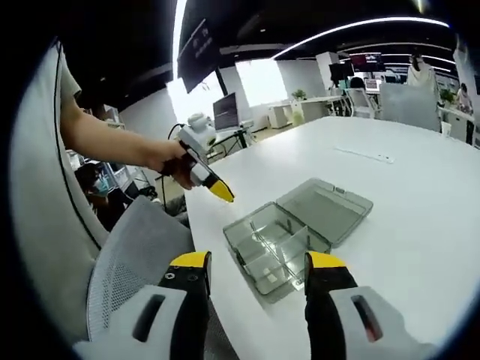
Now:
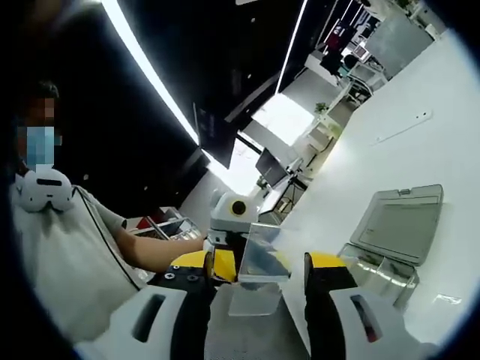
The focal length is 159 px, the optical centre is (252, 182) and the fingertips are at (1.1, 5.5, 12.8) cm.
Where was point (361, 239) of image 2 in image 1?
[285, 205]
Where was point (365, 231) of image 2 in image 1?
[291, 201]
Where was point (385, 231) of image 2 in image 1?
[309, 210]
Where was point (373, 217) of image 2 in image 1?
[302, 195]
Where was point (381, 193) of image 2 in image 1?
[318, 181]
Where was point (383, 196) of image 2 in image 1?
[319, 183]
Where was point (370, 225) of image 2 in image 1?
[298, 199]
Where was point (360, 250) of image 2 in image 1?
[282, 213]
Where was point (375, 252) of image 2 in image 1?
[298, 218]
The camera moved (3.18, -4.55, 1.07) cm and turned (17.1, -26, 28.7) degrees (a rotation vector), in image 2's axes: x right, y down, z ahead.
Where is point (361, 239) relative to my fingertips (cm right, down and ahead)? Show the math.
Same point in image 1: (285, 205)
Lens distortion: too large to triangulate
Depth ≈ 22.4 cm
Right of the camera ≈ 19.6 cm
Down from the camera ≈ 10.4 cm
Offset = (right, down, depth) - fingertips = (19.6, 10.4, 22.4) - (1.1, 5.5, 12.8) = (18.5, 4.9, 9.6) cm
Between the fingers? no
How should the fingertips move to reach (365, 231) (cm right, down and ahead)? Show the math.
Same point in image 1: (291, 201)
Lens distortion: too large to triangulate
Depth ≈ 22.7 cm
Right of the camera ≈ 20.8 cm
Down from the camera ≈ 9.0 cm
Offset = (right, down, depth) - fingertips = (20.8, 9.0, 22.7) - (1.1, 5.5, 12.8) = (19.7, 3.5, 9.9) cm
Between the fingers? no
